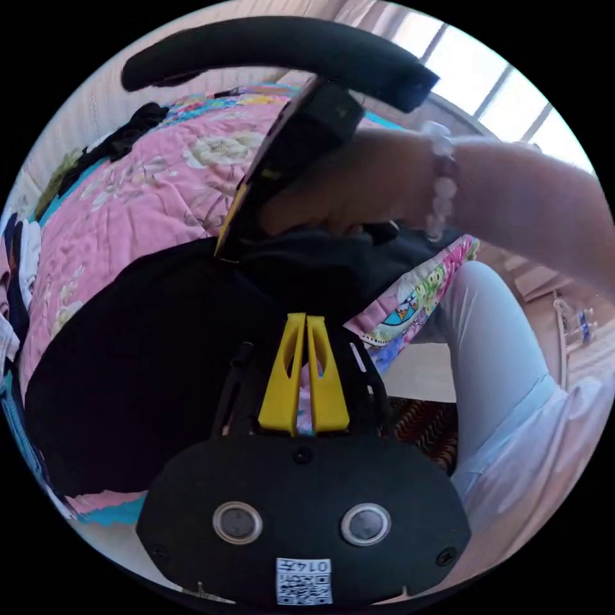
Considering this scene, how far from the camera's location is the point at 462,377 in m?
0.269

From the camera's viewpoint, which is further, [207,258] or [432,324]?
[432,324]

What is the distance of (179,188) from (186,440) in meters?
0.379

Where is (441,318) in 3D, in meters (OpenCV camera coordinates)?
(0.337, 0.012, 0.390)

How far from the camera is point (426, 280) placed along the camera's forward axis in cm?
27.9

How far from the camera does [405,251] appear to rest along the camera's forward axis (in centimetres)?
24.9

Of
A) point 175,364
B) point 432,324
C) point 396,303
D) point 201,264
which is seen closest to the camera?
point 175,364

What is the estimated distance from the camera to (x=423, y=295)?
0.915ft

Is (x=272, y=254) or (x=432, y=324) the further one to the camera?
(x=432, y=324)

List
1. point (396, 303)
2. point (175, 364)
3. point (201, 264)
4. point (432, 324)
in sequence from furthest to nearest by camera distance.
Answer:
point (432, 324) > point (396, 303) > point (201, 264) > point (175, 364)

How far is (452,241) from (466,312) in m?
0.167

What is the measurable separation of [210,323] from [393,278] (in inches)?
9.28

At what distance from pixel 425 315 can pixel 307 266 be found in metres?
0.284

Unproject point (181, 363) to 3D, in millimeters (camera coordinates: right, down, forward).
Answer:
(-124, 48, 145)

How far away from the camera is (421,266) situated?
0.898 ft

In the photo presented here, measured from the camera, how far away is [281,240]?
202mm

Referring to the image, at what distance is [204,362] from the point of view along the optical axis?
151mm

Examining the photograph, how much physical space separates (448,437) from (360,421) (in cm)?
40.1

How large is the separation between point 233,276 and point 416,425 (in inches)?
20.56

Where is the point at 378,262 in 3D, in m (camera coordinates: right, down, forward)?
(0.094, -0.069, 0.230)

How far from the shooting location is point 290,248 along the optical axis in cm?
20.2

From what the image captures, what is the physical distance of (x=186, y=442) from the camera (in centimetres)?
12.3

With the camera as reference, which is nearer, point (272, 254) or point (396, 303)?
point (272, 254)
